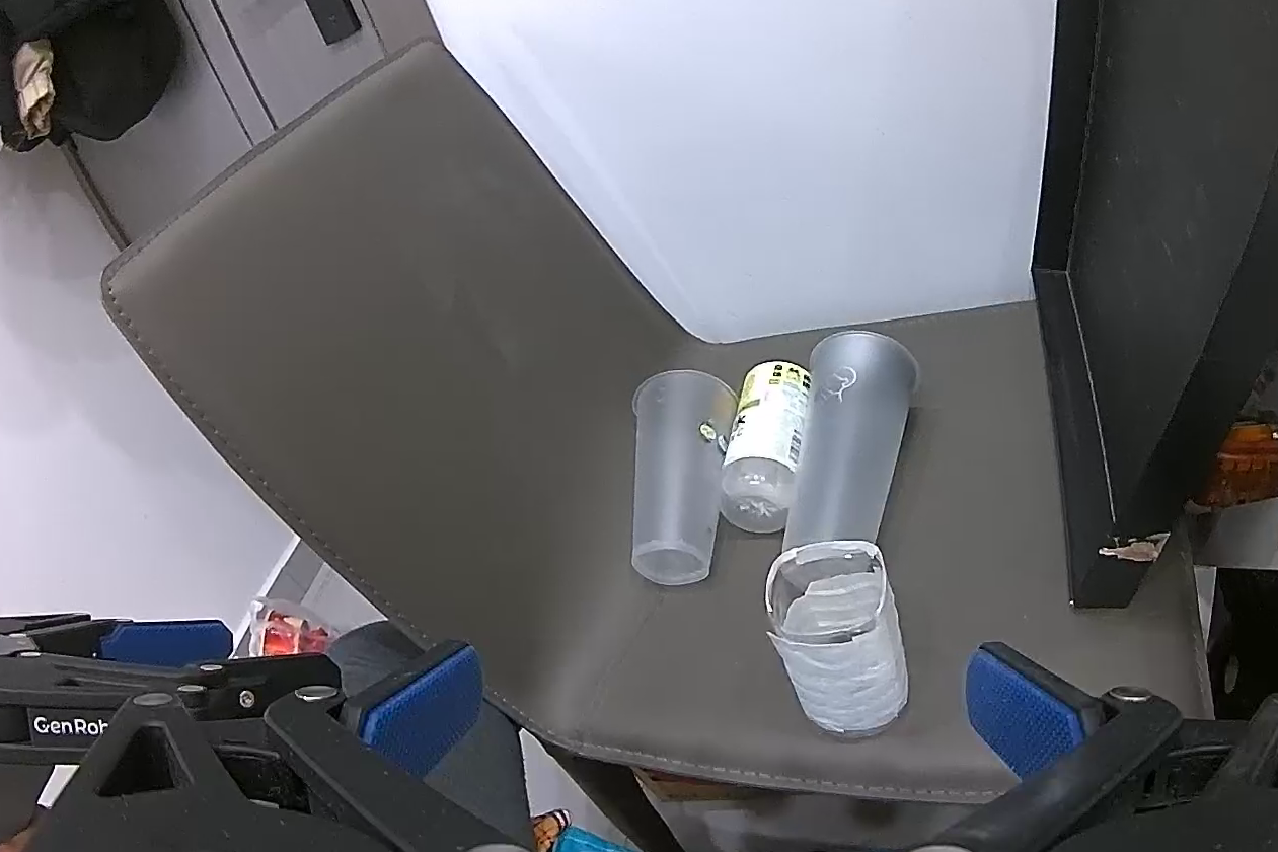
Looking at this photo, what's the depth of the black tray (cm)?
30.6 centimetres.
Let's figure out how wide the small bottle is. I need it in cm.
5.4 centimetres.
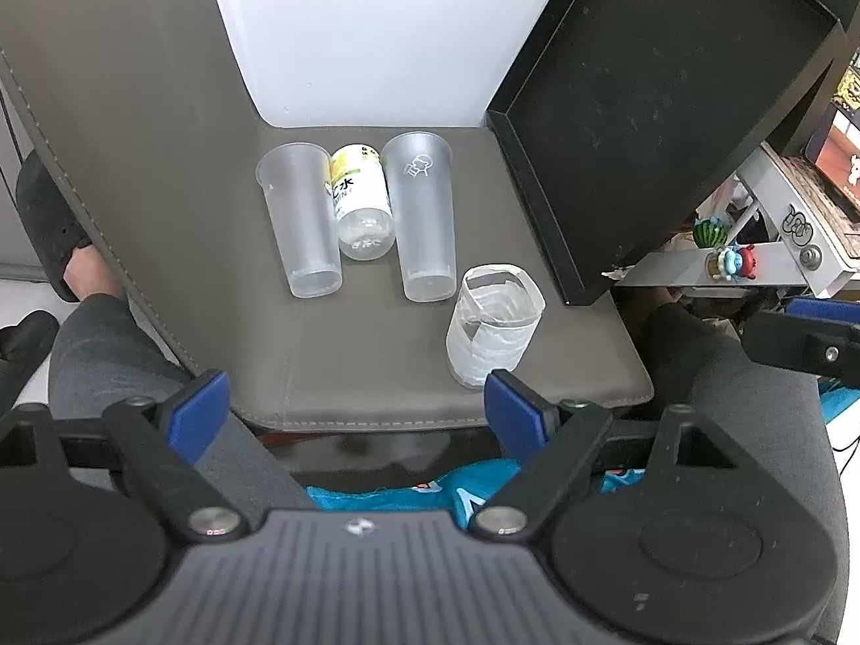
Looking at this photo, what's the depth of the black tray (cm)?
42.3 centimetres.
